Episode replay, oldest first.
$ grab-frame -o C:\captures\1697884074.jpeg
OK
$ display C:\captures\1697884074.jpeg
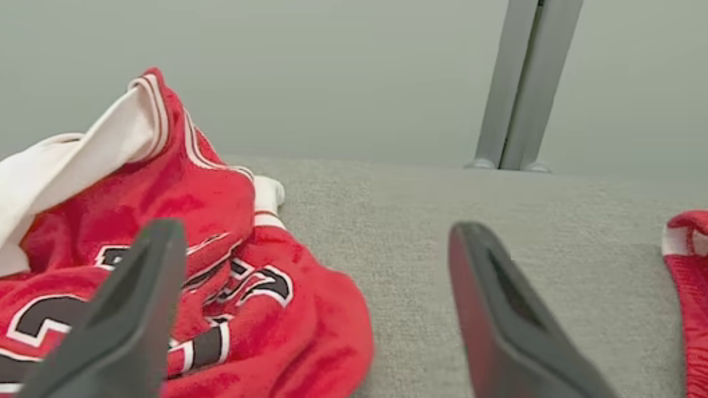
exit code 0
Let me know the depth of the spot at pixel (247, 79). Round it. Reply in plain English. Approximately 29 in.
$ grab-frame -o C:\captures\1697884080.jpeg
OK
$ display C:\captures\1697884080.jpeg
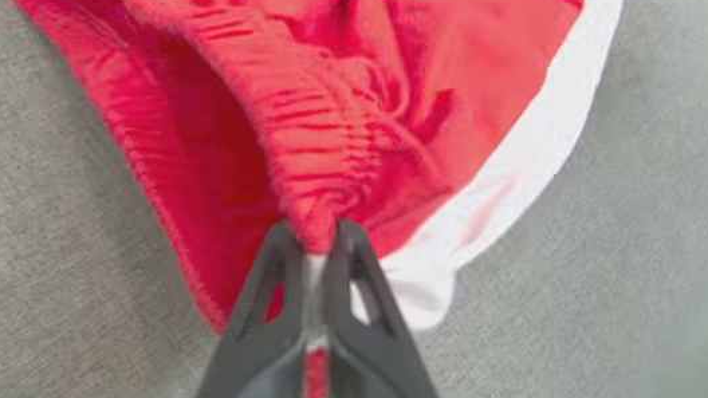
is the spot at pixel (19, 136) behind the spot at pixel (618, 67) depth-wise No.
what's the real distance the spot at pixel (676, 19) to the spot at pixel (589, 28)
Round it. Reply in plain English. Approximately 11 in.
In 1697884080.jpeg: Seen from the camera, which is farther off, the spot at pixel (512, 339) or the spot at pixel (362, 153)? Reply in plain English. The spot at pixel (512, 339) is further.
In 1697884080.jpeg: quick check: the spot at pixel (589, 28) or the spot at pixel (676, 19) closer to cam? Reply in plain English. The spot at pixel (589, 28) is closer.
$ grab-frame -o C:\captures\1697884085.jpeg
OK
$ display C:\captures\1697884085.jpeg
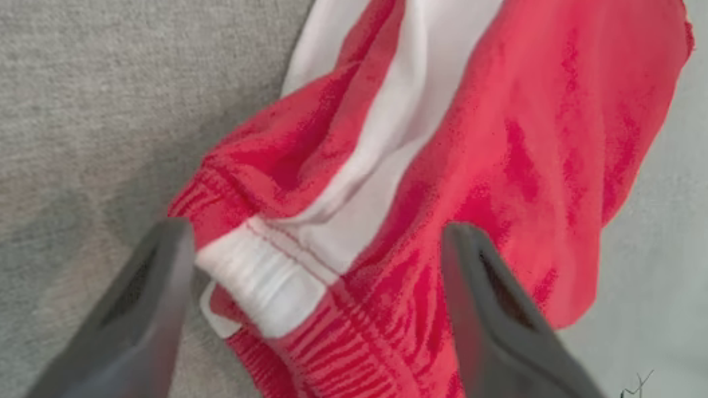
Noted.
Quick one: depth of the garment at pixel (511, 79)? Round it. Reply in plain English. Its depth is about 8 in.
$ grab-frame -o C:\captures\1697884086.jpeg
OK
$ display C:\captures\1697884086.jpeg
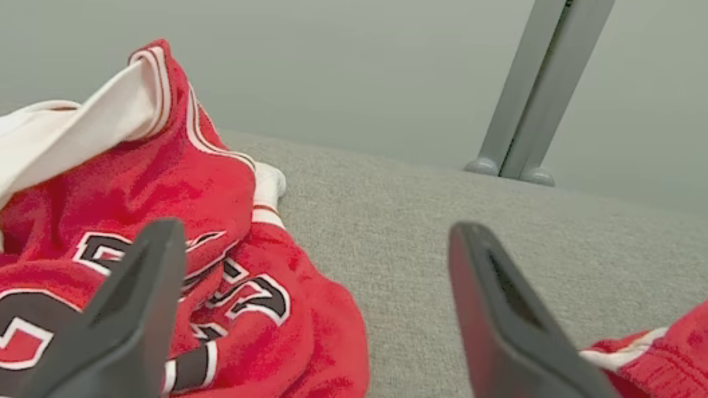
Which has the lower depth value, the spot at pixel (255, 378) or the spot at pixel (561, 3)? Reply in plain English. Going with the spot at pixel (255, 378).
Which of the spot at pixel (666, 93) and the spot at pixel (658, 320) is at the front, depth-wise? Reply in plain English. Going with the spot at pixel (658, 320).
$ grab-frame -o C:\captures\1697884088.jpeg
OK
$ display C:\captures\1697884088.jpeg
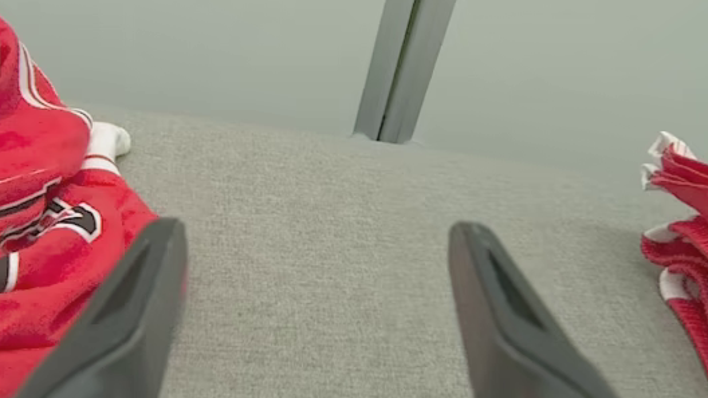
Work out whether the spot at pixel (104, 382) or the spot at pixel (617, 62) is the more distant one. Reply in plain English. the spot at pixel (617, 62)
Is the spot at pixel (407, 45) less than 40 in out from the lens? Yes.
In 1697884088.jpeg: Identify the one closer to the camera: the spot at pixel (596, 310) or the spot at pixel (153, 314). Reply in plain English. The spot at pixel (153, 314) is nearer.
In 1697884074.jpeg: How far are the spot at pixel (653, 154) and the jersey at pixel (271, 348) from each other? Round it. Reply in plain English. roughly 28 in
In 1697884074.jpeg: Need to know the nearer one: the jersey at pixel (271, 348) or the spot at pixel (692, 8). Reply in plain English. The nearer one is the jersey at pixel (271, 348).
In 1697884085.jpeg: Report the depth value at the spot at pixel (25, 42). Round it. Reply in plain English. About 5 in from the camera.
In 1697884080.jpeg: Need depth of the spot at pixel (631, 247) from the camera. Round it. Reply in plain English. Around 14 in.
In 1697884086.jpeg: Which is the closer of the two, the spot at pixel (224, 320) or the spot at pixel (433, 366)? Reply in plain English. The closer one is the spot at pixel (224, 320).
